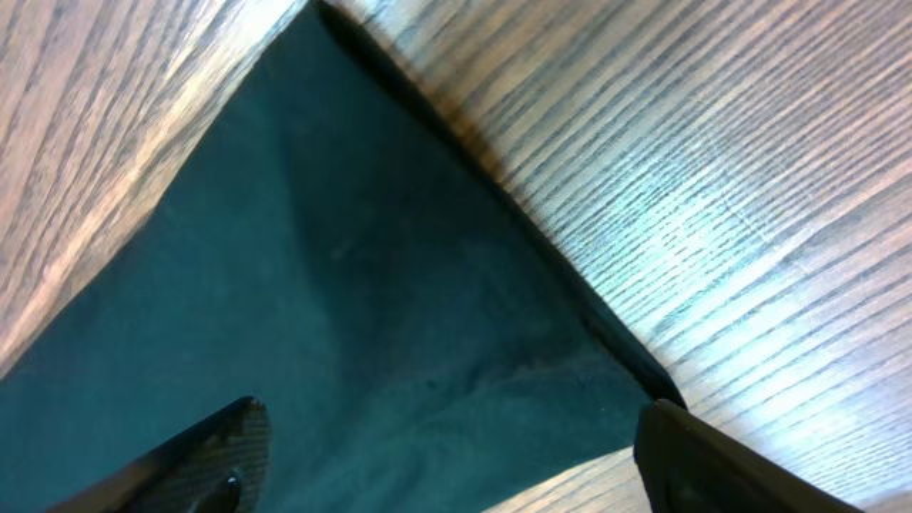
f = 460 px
* **fingertip distance (the black fabric located at 331,284):** 81 mm
